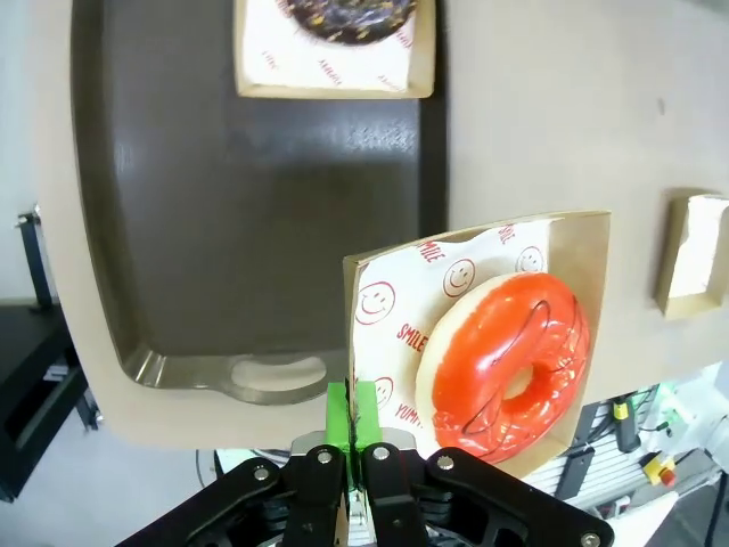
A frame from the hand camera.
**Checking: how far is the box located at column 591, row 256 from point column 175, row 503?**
Approximately 192.8 centimeters.

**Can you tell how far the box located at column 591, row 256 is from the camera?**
The camera is 16.6 centimeters from the box located at column 591, row 256.

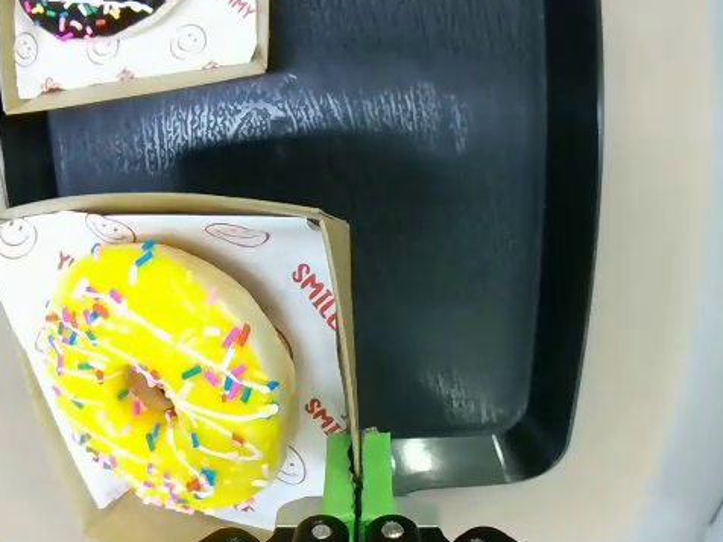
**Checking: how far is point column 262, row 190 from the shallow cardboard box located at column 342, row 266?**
Approximately 12.9 centimeters.

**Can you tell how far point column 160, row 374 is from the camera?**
The camera is 14.9 centimeters from point column 160, row 374.

